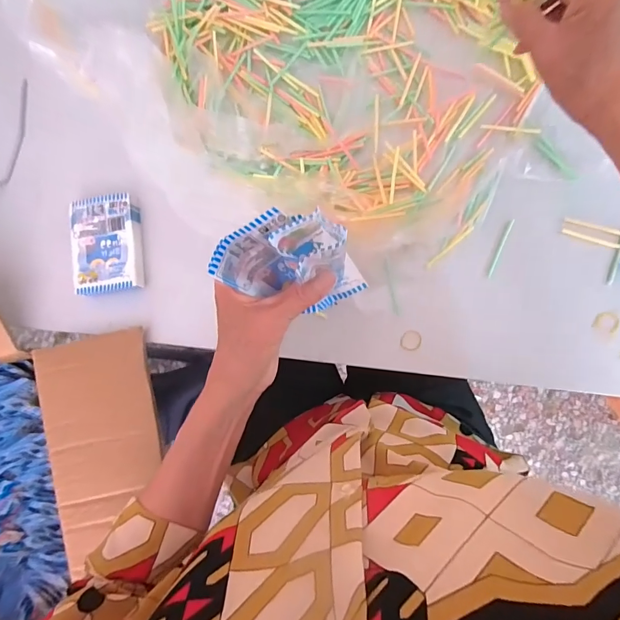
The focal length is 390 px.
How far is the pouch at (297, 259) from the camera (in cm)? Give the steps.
Opposite edges: (219, 241), (367, 285)
Actual size ≈ 10.5 cm
Apparent size = √((367 - 219)² + (285 - 241)²) = 154 px
Depth = focal length × actual size / apparent size = 390 × 10.5 / 154 = 26.6 cm
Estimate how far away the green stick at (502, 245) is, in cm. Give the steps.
Opposite edges: (511, 219), (487, 277)
Actual size ≈ 6.5 cm
Apparent size = √((511 - 487)² + (277 - 219)²) = 63 px
Depth = focal length × actual size / apparent size = 390 × 6.5 / 63 = 40.2 cm
